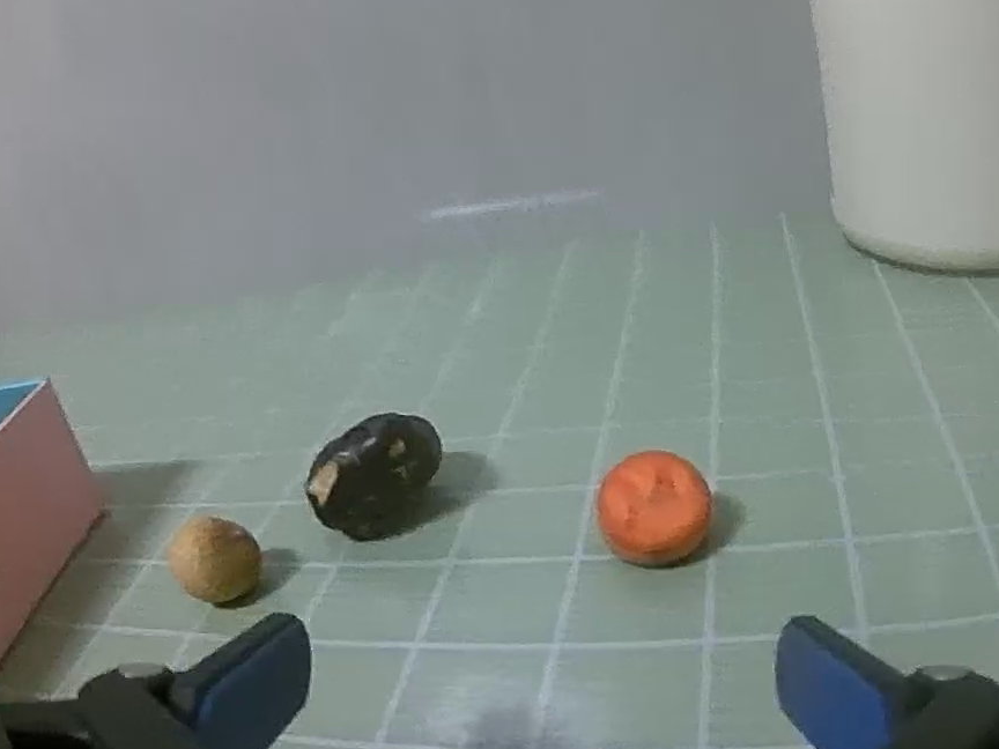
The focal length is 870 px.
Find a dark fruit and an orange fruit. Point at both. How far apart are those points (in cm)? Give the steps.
Dark fruit: pixel (367, 480), depth ≈ 24.8 cm
Orange fruit: pixel (656, 502), depth ≈ 22.0 cm
Difference across the image ≈ 8.0 cm
Depth difference = 24.8 - 22.0 = 2.8 cm
Total distance = √(difference across the image² + depth difference²) = √(8.0² + 2.8²) = 8.5 cm
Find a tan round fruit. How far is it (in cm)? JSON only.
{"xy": [212, 558], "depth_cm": 23.4}
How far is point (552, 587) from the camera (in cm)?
22.7
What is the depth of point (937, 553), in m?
0.20
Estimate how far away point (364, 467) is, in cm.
24.7
